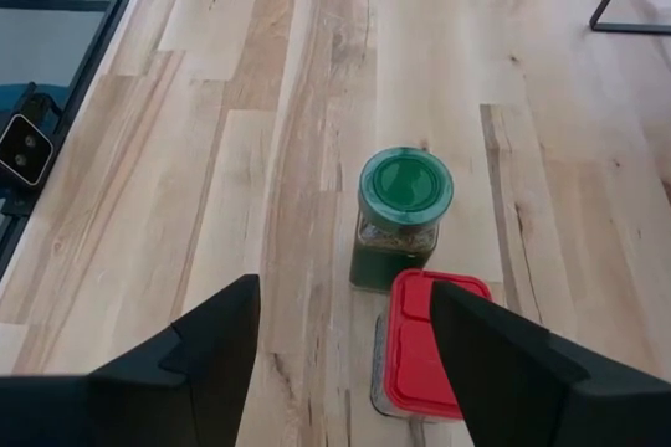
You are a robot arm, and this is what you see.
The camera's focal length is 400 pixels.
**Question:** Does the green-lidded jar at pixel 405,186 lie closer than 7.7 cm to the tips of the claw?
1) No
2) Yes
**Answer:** 1

